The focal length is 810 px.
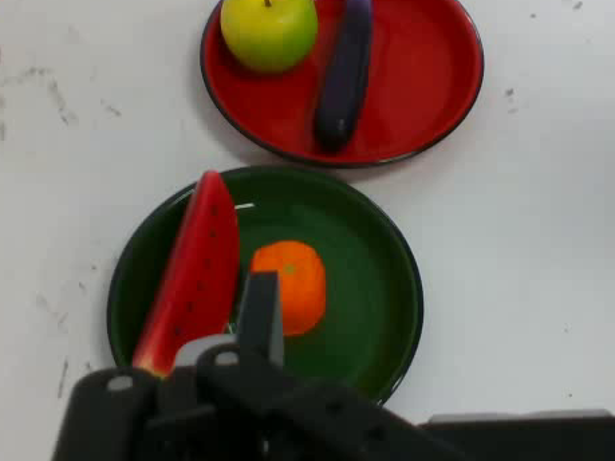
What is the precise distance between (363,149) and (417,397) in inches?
8.13

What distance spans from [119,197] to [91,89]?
0.371 ft

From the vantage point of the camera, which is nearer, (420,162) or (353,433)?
(353,433)

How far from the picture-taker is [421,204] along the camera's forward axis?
63.6 cm

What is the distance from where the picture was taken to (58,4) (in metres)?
0.731

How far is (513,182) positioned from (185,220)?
0.881ft

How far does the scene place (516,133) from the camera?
0.673 metres

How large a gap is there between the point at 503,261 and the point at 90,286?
0.305 meters

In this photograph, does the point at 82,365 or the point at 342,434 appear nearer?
the point at 342,434

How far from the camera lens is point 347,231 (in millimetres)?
604

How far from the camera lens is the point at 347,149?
653 mm

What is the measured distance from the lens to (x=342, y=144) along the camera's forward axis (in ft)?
2.097

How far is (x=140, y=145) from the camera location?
2.156 feet

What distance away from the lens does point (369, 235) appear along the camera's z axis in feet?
1.956

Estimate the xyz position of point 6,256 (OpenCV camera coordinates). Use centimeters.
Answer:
(-22.1, 1.9, 60.5)

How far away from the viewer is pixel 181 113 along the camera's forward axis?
674mm

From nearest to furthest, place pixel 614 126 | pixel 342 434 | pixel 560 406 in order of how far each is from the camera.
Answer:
pixel 342 434 < pixel 560 406 < pixel 614 126

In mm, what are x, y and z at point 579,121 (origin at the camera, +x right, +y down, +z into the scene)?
(231, -93, 682)

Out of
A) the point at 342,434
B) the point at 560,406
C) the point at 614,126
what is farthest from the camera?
the point at 614,126

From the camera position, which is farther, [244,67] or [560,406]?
[244,67]

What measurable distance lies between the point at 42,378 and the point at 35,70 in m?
0.276

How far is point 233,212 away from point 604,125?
330mm

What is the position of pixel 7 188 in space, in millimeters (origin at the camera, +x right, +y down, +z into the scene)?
(-231, -33, 634)
